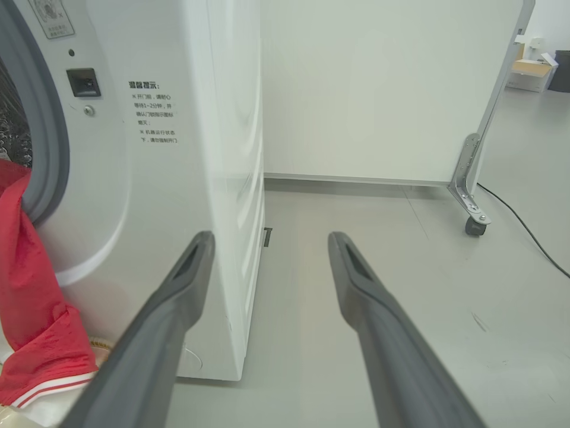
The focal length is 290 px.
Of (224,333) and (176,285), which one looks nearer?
(176,285)

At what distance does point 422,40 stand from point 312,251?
21.72 inches

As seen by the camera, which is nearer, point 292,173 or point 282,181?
point 292,173

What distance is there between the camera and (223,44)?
277mm

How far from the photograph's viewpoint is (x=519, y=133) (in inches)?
62.43

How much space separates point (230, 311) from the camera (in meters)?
0.36

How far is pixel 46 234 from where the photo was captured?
0.30 m

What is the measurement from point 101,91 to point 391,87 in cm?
72.2

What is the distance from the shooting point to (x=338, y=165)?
906mm

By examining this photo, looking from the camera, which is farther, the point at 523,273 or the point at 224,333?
the point at 523,273

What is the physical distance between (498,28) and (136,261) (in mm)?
872

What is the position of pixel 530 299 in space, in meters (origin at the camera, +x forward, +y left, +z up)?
(0.662, -0.544, -0.189)

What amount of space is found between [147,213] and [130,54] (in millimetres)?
129

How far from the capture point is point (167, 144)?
22.7 cm

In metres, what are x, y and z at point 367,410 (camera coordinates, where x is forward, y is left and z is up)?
(0.442, -0.130, -0.307)

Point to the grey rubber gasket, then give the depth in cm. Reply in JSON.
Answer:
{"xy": [54, 137], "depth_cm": 23.6}

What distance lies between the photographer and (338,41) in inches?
28.32

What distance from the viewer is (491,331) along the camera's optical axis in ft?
1.93
